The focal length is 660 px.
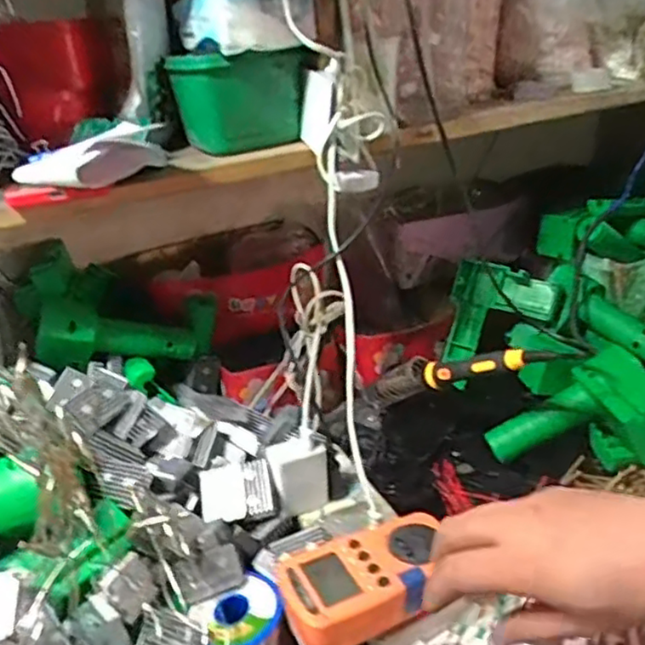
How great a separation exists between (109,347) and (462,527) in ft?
1.390

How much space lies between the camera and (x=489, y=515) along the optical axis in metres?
0.347

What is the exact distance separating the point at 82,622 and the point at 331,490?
23.0 centimetres

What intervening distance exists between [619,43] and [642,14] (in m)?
0.035

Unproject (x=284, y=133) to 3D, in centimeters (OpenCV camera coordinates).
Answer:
(-3.6, -18.0, 62.8)

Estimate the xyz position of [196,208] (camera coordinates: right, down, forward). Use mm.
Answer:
(-167, -151, 879)

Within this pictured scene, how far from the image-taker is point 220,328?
2.466 ft

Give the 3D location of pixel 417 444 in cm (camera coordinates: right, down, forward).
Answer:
(9.5, 12.2, 66.0)

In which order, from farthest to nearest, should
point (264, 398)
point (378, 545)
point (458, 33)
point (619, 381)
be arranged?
point (264, 398)
point (458, 33)
point (619, 381)
point (378, 545)

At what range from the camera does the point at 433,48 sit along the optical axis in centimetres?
64.4

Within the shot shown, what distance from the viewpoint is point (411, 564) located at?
0.459 metres

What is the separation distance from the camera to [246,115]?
61.5 centimetres

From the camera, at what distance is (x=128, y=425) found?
22.16 inches

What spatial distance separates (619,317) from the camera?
0.708m

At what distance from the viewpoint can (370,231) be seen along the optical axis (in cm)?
79.4

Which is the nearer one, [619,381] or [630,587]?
[630,587]

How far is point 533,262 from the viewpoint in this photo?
830 millimetres

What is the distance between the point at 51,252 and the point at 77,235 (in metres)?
0.159

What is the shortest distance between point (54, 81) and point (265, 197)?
0.998 feet

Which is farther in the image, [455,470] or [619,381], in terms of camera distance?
[455,470]

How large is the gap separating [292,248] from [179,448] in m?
0.290

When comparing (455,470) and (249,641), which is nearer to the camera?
(249,641)

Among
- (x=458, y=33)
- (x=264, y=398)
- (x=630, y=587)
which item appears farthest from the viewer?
(x=264, y=398)
